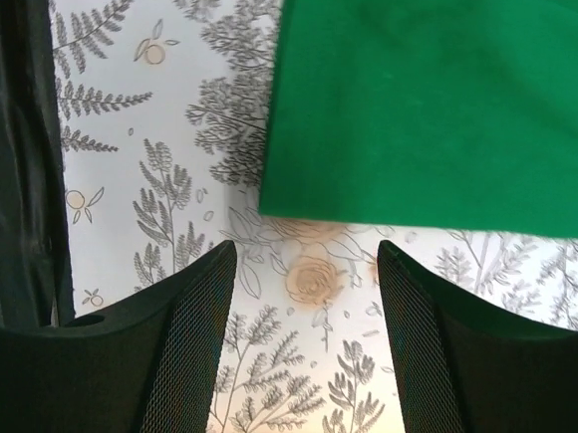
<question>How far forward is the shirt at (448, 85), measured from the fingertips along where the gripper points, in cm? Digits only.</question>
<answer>6.2</answer>
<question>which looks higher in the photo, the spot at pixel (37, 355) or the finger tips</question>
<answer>the finger tips</answer>
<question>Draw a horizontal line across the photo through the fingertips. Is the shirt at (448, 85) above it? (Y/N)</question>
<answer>Y</answer>
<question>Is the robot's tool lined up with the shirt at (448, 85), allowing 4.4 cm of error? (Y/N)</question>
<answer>N</answer>
